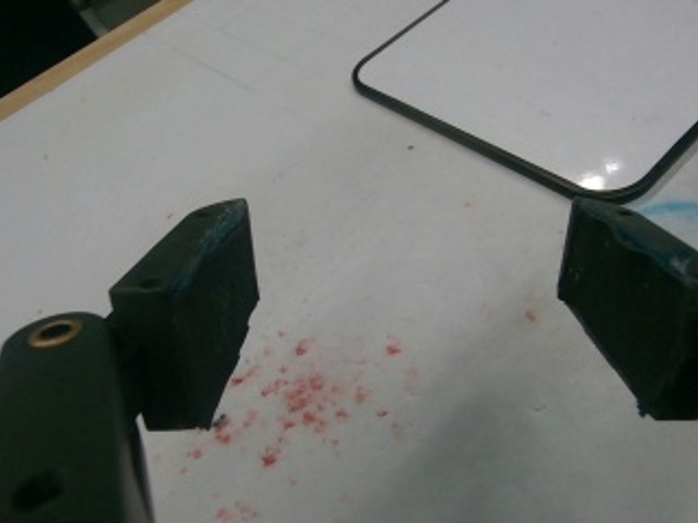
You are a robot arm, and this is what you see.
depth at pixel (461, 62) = 23.0 cm
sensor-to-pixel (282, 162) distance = 23.0 cm
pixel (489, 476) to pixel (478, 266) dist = 6.9 cm
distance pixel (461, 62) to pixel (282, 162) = 10.1 cm
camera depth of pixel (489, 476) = 12.5 cm
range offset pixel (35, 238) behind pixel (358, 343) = 9.0 cm
